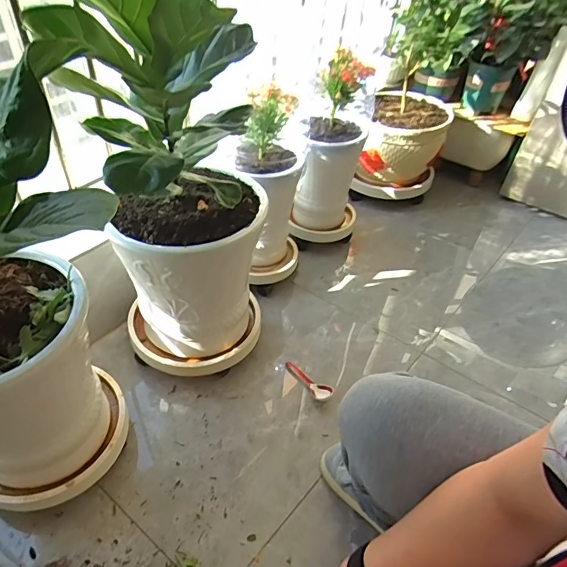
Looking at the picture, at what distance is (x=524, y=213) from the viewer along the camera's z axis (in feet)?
5.53

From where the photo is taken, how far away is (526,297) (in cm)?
138.7

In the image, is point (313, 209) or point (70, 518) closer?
point (70, 518)

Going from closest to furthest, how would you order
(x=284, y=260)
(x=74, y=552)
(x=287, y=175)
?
(x=74, y=552) → (x=287, y=175) → (x=284, y=260)

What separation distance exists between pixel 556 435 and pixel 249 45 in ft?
2.41

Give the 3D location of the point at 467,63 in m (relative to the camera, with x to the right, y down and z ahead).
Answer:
(0.564, -0.677, 1.582)

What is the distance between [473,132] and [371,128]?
402 millimetres

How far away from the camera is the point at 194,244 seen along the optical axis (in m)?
0.84

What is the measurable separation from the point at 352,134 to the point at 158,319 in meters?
0.73

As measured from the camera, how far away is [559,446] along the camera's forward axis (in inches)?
12.37

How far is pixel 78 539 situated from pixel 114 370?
0.44 metres

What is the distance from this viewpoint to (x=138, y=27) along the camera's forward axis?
724 millimetres

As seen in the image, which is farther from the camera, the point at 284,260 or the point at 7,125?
the point at 284,260

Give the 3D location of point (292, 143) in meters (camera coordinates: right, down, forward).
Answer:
(0.015, -0.356, 1.239)

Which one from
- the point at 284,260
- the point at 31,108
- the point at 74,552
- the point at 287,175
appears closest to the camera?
the point at 31,108

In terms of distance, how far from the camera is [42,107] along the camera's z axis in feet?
1.91

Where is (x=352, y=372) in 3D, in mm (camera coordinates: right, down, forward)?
(175, 236, 1174)

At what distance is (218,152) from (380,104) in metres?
0.77

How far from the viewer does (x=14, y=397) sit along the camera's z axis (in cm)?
62.3

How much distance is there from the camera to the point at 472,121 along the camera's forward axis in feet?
5.30

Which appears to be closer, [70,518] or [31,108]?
[31,108]

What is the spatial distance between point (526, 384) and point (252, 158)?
1609 mm

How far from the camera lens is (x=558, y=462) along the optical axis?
12.35 inches
